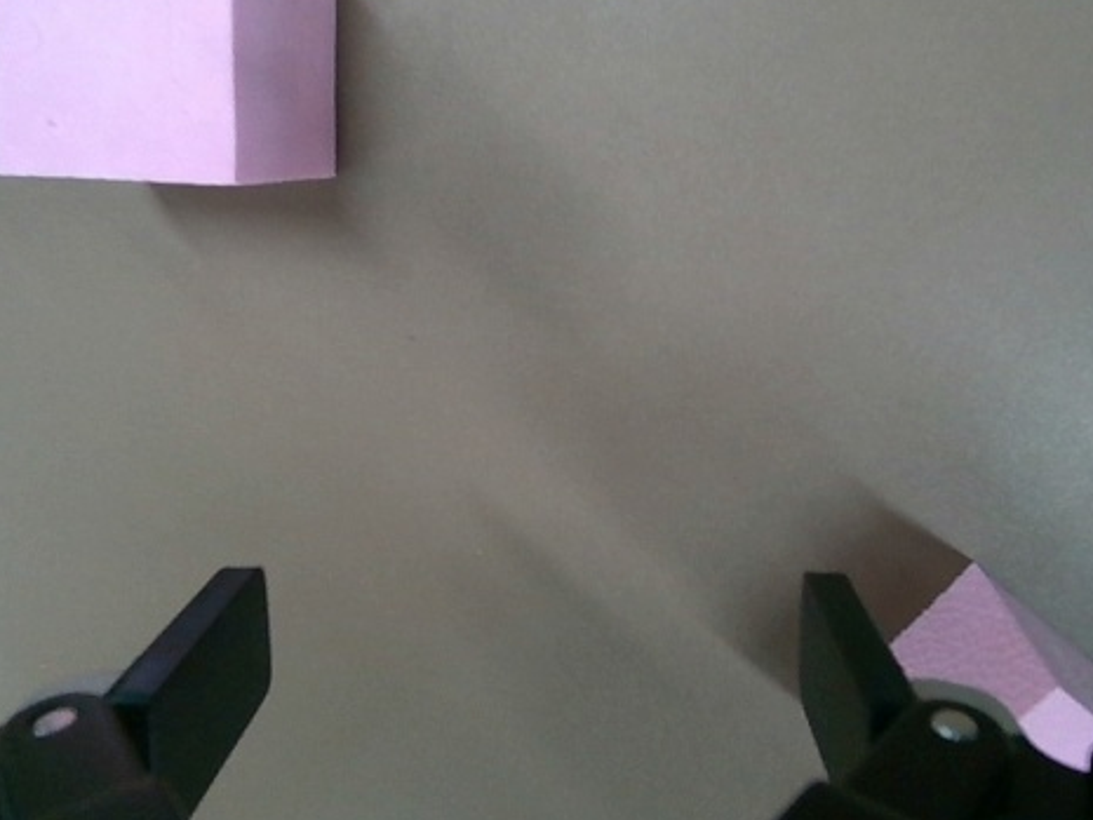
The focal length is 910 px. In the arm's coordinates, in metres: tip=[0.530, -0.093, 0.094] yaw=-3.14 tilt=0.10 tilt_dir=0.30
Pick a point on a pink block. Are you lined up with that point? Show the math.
Pink block: at (163, 24)
Going straight down, the gripper lands at: (588, 456)
Offset right in the picture ≈ -0.084 m
Offset up in the picture ≈ 0.114 m
Picture right, in the arm's axes = (cos(yaw), sin(yaw)) = (cos(-3.14), sin(-3.14)) = (-1.000, -0.002)
Picture up, in the arm's axes = (-sin(yaw), cos(yaw)) = (0.002, -1.000)
Move = offset right · picture right + offset up · picture up = -0.084 · (-1.000, -0.002) + 0.114 · (0.002, -1.000) = (0.084, -0.114) m
New position = tip + move = (0.530, -0.093) + (0.084, -0.114) = (0.614, -0.207) m
Distance to move = √(0.084² + (-0.114)²) = 0.142 m
Lined up (within 0.02 m)? 0.142 ≥ 0.02, so no
